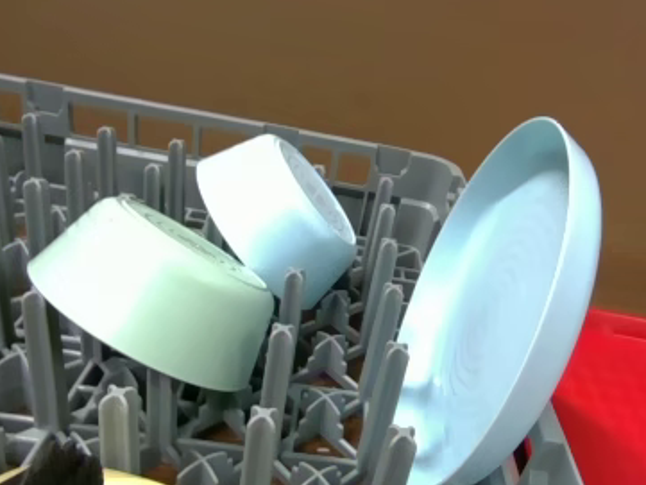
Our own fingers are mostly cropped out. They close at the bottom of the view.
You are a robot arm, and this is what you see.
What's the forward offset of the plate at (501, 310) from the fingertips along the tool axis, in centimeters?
18.8
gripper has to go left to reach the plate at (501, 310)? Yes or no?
no
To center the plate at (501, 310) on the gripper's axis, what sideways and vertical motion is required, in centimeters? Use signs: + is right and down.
(5.9, 7.5)
